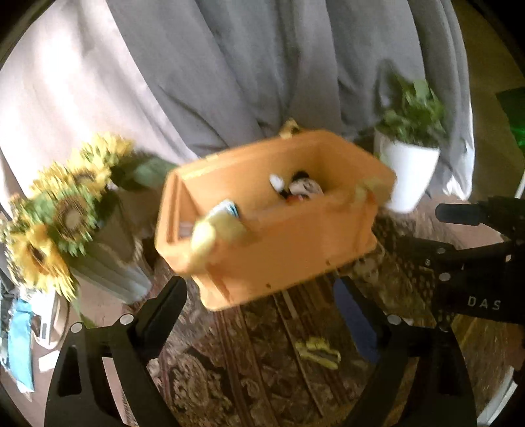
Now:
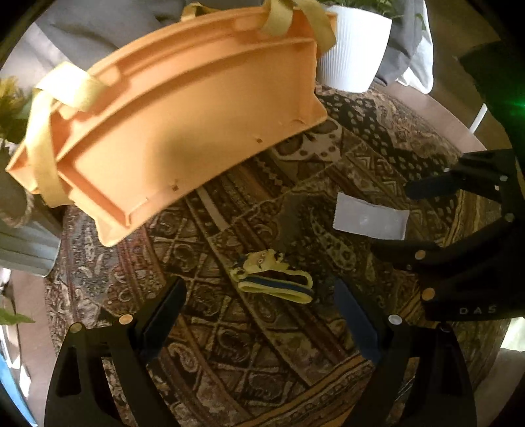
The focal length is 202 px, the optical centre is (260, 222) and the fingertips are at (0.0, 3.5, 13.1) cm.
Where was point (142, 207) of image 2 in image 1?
[243, 292]
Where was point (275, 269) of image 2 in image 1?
[323, 348]
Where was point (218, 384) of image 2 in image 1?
[267, 406]
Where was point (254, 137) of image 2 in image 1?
[325, 260]
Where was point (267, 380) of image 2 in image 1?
[299, 408]
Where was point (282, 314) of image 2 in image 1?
[318, 373]
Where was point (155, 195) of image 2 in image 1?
[253, 287]
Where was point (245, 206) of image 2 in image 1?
[312, 308]
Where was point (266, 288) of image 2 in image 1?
[315, 357]
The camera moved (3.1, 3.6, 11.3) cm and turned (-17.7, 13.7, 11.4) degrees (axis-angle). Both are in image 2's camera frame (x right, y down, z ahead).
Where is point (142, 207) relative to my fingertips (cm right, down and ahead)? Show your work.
Same point in image 1: (243, 292)
Lens distortion: too large to triangulate
Depth by eye: about 16.8 cm
Right of the camera: about -11.2 cm
Down from the camera: about -1.5 cm
Offset = (right, down, depth) - fingertips = (-11.2, -1.5, 16.8) - (0.0, 3.5, 13.1) = (-11.2, -5.0, 3.7) cm
Between the fingers? no
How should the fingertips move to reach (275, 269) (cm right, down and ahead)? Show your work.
Same point in image 1: (323, 348)
Lens distortion: too large to triangulate
Depth by eye: about 12.4 cm
Right of the camera = (x - centre x) * depth / focal length = (275 - 260) * 12.4 / 202 = 0.9 cm
Down from the camera = (y - centre y) * depth / focal length = (269 - 222) * 12.4 / 202 = 2.9 cm
Offset = (right, down, depth) - fingertips = (0.9, 2.9, 12.4) - (0.0, 3.5, 13.1) = (0.9, -0.6, -0.7) cm
Between the fingers? yes
